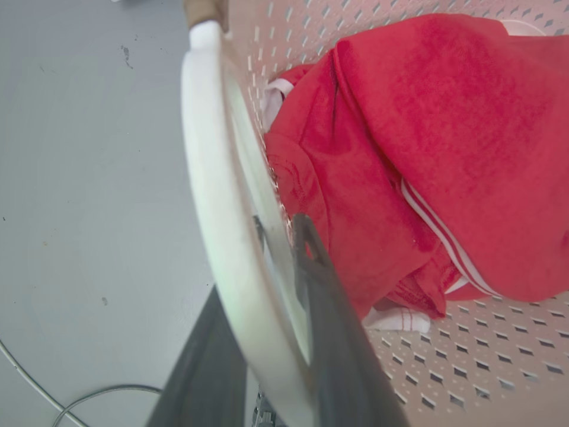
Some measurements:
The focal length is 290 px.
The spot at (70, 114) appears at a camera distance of 14 in.
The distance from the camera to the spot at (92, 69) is 14 in.
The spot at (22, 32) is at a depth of 14 in.
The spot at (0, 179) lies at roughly 14 in from the camera.
